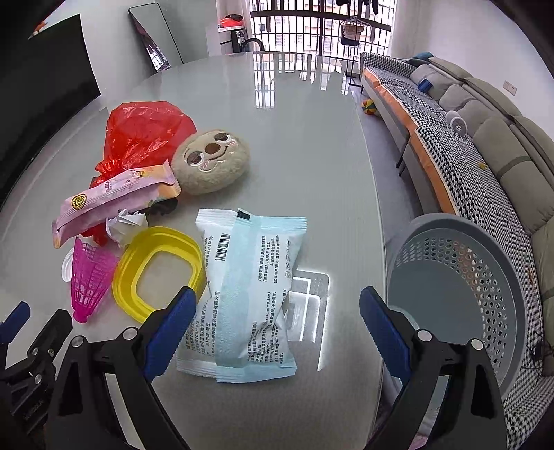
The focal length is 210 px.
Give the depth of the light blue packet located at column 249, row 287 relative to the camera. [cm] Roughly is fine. around 12 cm
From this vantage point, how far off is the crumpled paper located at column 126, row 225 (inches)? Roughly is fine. around 5 in
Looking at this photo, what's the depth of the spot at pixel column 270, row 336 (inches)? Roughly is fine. around 4 in
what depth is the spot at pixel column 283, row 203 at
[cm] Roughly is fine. around 18 cm
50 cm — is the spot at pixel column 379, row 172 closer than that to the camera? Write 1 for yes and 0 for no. 0
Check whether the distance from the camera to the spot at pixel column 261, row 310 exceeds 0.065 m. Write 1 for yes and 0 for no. 1
